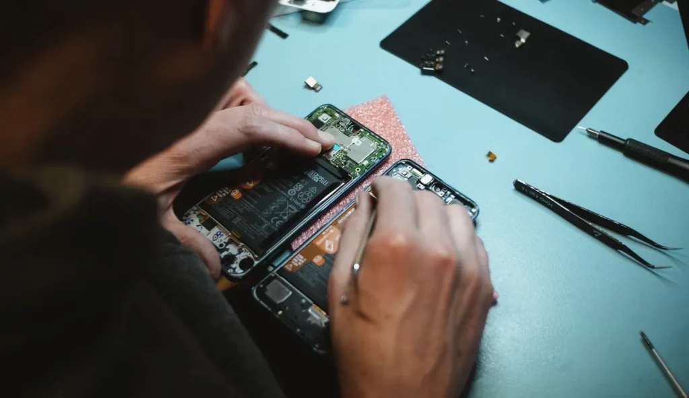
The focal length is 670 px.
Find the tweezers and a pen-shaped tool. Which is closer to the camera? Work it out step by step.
Tweezers: at (591, 222), depth ≈ 50.3 cm
Pen-shaped tool: at (359, 256), depth ≈ 41.5 cm
Compare the depths: 41.5 < 50.3
Closer to the camera: pen-shaped tool
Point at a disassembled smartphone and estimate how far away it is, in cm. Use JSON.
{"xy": [317, 260], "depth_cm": 46.6}
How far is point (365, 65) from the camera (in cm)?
58.8
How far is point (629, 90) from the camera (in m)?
0.58
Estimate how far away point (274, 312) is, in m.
0.45
